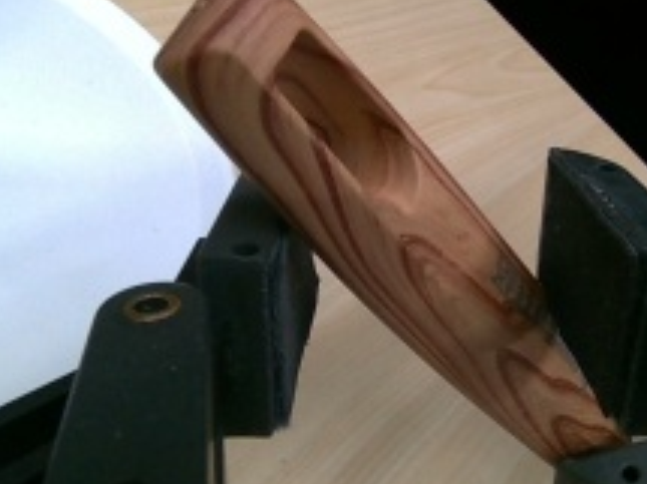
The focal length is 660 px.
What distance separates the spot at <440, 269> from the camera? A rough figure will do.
Looks like 0.10 meters.
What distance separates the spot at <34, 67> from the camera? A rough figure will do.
Looks like 0.22 meters.
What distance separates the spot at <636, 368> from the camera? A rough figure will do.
Looks like 0.08 meters.
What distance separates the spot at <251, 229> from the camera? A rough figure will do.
Looks like 0.08 meters.
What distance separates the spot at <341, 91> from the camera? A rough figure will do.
Looks like 0.09 meters.
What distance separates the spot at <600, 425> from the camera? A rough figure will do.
Looks like 0.11 meters.
